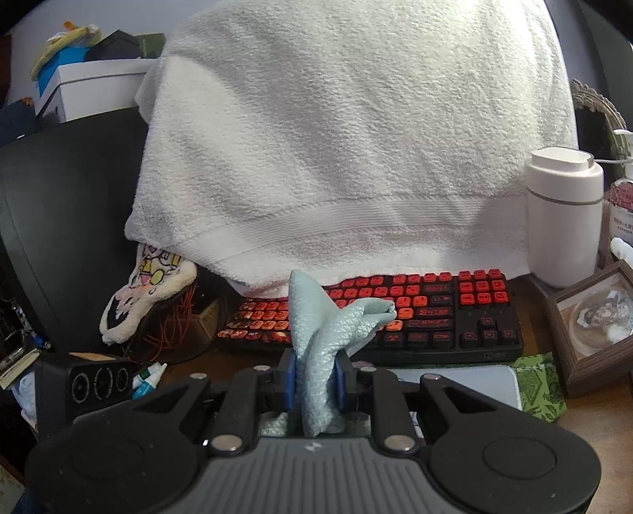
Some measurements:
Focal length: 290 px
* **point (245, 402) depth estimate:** 7.4cm.
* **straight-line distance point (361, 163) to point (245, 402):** 30.1cm.
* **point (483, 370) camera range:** 22.2cm.
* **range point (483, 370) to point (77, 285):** 49.9cm.
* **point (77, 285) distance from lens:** 31.8cm.
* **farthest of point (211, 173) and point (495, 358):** Point (211, 173).
